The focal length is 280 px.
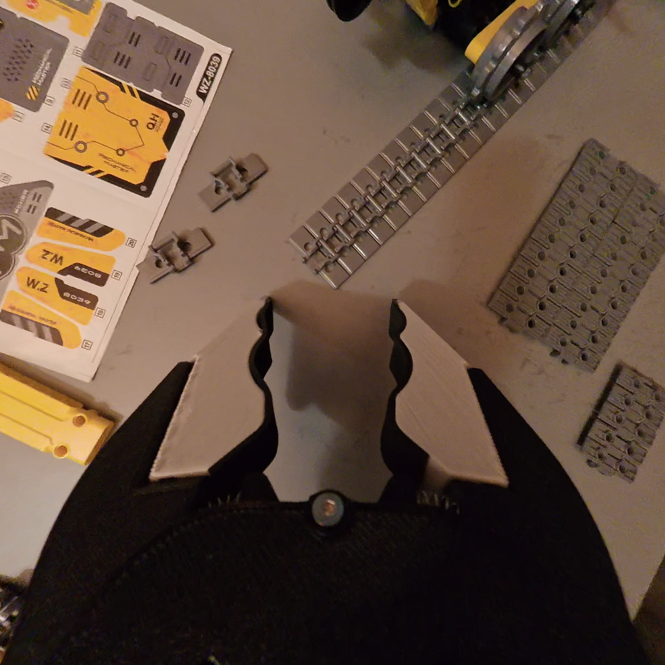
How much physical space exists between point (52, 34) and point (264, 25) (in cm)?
10.7

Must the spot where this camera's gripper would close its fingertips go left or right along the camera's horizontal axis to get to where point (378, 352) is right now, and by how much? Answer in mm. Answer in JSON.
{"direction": "right", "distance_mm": 26}

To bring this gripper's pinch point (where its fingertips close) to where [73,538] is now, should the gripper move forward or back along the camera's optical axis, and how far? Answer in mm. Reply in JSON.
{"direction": "back", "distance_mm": 102}

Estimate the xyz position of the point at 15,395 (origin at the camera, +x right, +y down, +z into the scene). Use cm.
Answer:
(-15.1, 3.0, 13.2)

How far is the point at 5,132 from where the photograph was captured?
0.457 ft

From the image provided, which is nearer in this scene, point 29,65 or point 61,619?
point 61,619

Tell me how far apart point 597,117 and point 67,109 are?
11.92 inches

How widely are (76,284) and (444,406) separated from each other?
0.590 ft

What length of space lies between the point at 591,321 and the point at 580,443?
0.074m

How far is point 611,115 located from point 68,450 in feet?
1.184

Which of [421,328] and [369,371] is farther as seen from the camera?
[369,371]

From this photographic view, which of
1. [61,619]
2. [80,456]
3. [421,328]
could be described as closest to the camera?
[61,619]

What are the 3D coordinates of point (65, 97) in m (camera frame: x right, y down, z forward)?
(-0.136, -0.120, 0.142)

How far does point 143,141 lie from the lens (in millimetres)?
147

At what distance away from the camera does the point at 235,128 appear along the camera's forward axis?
15.2 cm

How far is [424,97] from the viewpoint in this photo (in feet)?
0.535

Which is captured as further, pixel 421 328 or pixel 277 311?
pixel 277 311

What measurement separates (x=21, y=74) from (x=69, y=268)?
0.100 metres

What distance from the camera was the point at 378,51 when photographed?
16.0 centimetres

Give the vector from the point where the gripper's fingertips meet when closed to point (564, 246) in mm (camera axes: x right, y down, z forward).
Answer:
(136, -36, 11)

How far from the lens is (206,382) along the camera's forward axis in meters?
0.085

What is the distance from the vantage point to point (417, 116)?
162 millimetres

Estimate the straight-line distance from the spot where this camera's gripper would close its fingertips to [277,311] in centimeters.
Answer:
3.1

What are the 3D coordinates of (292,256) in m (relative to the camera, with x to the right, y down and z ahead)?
(-0.022, -0.042, 0.155)

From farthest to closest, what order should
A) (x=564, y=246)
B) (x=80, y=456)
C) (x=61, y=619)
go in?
1. (x=564, y=246)
2. (x=80, y=456)
3. (x=61, y=619)

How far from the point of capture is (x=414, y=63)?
16.2cm

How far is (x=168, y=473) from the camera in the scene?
0.061 m
